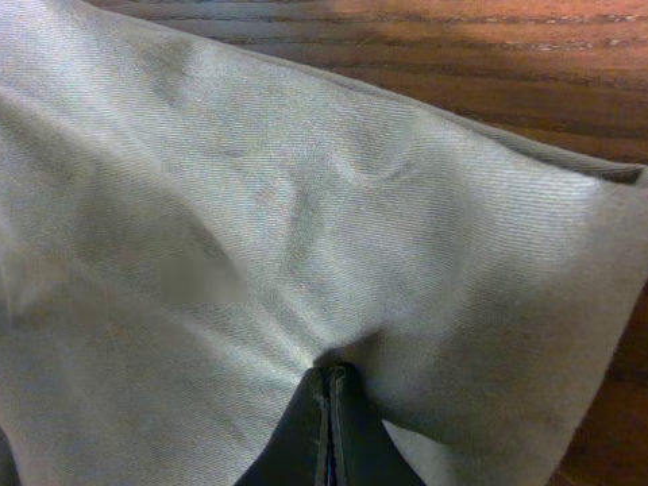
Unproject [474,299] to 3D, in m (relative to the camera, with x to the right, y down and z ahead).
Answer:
(0.029, 0.011, 0.084)

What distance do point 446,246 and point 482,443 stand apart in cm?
3.8

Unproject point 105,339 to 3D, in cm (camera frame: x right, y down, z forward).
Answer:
(-6.6, 2.9, 13.3)

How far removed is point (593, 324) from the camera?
0.076 meters

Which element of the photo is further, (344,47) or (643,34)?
(344,47)

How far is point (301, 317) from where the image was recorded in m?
0.103

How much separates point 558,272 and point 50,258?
14.6 centimetres

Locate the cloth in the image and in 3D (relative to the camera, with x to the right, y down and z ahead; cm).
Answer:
[348, 243], at (0.6, 0.0, 9.8)

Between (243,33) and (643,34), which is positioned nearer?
(643,34)

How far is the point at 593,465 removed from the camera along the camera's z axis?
76 millimetres

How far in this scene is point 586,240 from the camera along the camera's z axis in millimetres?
75

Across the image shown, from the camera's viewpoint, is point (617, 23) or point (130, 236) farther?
point (130, 236)

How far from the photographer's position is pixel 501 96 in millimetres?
86

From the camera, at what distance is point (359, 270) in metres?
0.096

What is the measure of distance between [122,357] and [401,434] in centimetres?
8.5

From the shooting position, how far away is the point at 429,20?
3.69 inches

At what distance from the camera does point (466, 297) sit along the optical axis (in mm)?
85

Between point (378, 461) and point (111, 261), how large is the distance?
10.6 centimetres
